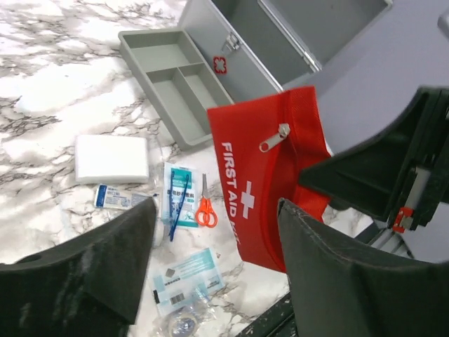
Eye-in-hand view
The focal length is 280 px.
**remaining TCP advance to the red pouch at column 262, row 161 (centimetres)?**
8.4 cm

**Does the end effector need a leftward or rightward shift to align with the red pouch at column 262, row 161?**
right

